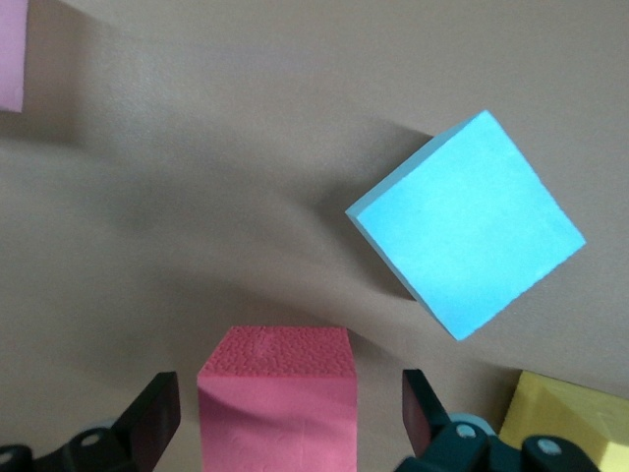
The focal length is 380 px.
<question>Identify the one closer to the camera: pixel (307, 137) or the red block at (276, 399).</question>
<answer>the red block at (276, 399)</answer>
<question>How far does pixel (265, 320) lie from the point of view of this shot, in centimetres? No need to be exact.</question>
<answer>20 cm</answer>
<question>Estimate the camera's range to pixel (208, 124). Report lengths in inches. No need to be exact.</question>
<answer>7 in</answer>
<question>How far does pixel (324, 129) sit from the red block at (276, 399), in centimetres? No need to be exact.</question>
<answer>12 cm</answer>
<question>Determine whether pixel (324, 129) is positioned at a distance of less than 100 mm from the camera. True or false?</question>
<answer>false</answer>
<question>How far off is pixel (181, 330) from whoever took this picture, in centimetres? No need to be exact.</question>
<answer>20 cm</answer>
